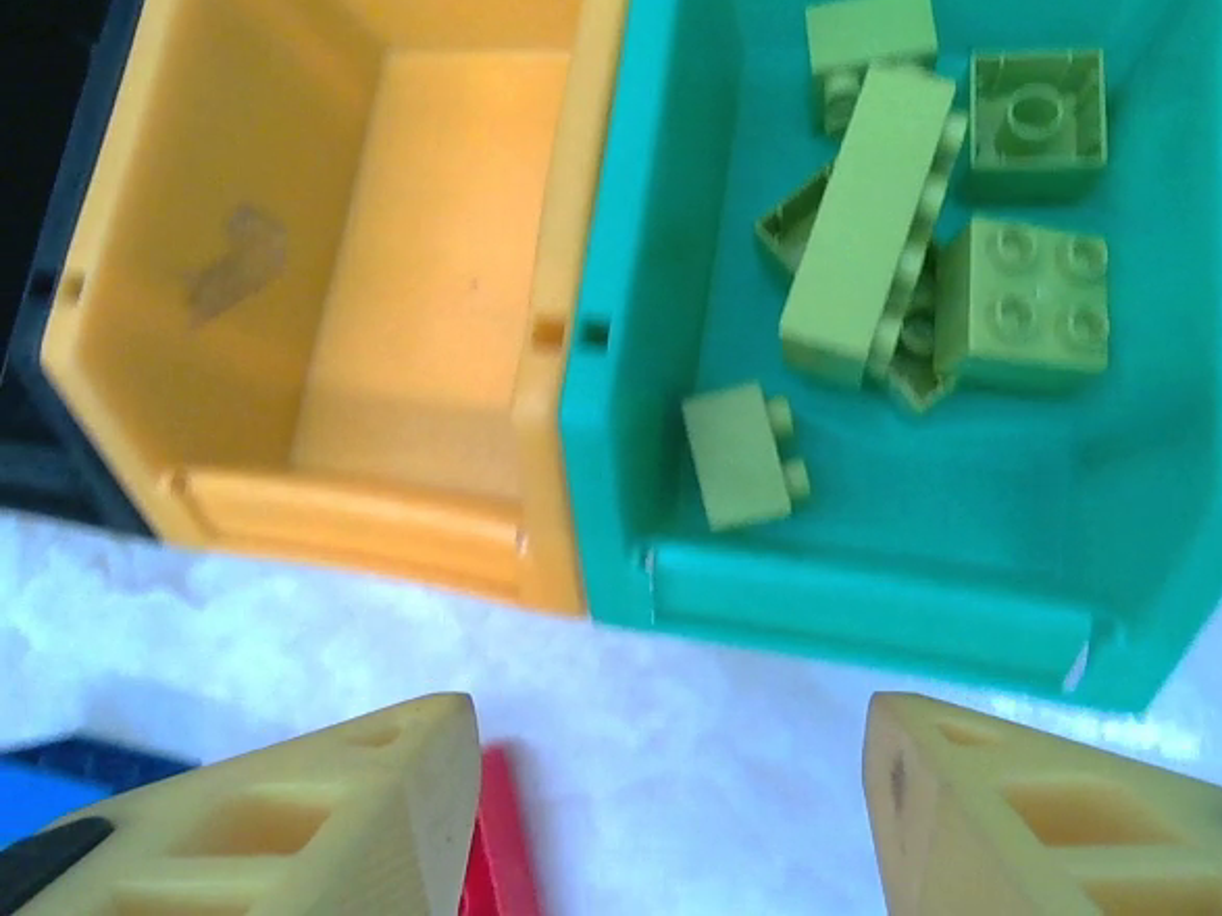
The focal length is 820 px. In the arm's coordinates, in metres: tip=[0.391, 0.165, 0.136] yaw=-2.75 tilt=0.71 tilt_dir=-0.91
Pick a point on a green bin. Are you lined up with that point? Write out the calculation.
Green bin: at (833, 615)
Going straight down, the gripper lands at: (775, 666)
Gap right in the picture ~ 0.017 m
Gap up in the picture ~ 0.013 m
Picture right, in the arm's axes = (cos(yaw), sin(yaw)) = (cos(-2.75), sin(-2.75)) = (-0.924, -0.382)
Picture up, in the arm's axes = (-sin(yaw), cos(yaw)) = (0.382, -0.924)
Move = gap right * picture right + gap up * picture up = 0.017 * (-0.924, -0.382) + 0.013 * (0.382, -0.924) = (-0.011, -0.019) m
Target = tip + move = (0.391, 0.165) + (-0.011, -0.019) = (0.380, 0.146) m
Length of the move = sqrt((-0.011)**2 + (-0.019)**2) = 0.022 m
Lined up (within 0.02 m)? 0.022 >= 0.02, so no
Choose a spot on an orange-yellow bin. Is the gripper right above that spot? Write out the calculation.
Orange-yellow bin: at (415, 292)
Going straight down, the gripper lands at: (775, 666)
Gap right in the picture ~ -0.105 m
Gap up in the picture ~ 0.110 m
Picture right, in the arm's axes = (cos(yaw), sin(yaw)) = (cos(-2.75), sin(-2.75)) = (-0.924, -0.382)
Picture up, in the arm's axes = (-sin(yaw), cos(yaw)) = (0.382, -0.924)
Move = gap right * picture right + gap up * picture up = -0.105 * (-0.924, -0.382) + 0.110 * (0.382, -0.924) = (0.139, -0.062) m
Target = tip + move = (0.391, 0.165) + (0.139, -0.062) = (0.530, 0.103) m
Length of the move = sqrt(0.139**2 + (-0.062)**2) = 0.152 m
Lined up (within 0.02 m)? 0.152 >= 0.02, so no
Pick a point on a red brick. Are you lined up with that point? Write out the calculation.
Red brick: at (500, 831)
Going straight down, the gripper lands at: (775, 666)
Gap right in the picture ~ -0.068 m
Gap up in the picture ~ -0.039 m
Picture right, in the arm's axes = (cos(yaw), sin(yaw)) = (cos(-2.75), sin(-2.75)) = (-0.924, -0.382)
Picture up, in the arm's axes = (-sin(yaw), cos(yaw)) = (0.382, -0.924)
Move = gap right * picture right + gap up * picture up = -0.068 * (-0.924, -0.382) + (-0.039) * (0.382, -0.924) = (0.048, 0.062) m
Target = tip + move = (0.391, 0.165) + (0.048, 0.062) = (0.439, 0.227) m
Length of the move = sqrt(0.048**2 + 0.062**2) = 0.078 m
Lined up (within 0.02 m)? 0.078 >= 0.02, so no
